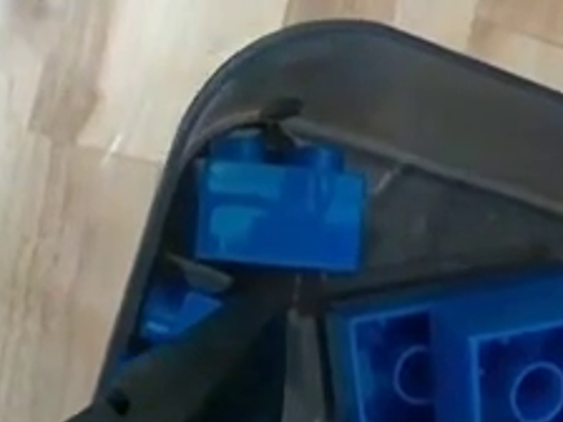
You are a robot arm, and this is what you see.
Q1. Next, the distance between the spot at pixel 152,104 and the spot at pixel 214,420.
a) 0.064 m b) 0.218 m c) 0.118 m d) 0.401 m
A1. c

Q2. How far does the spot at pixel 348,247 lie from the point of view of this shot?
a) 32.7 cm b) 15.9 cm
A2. b

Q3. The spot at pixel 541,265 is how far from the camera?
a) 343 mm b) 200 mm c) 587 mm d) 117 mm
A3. b

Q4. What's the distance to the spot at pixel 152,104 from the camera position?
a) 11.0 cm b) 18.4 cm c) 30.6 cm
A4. b

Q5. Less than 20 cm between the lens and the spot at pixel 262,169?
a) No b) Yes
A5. b

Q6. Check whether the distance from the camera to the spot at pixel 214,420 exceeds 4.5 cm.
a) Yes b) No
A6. a

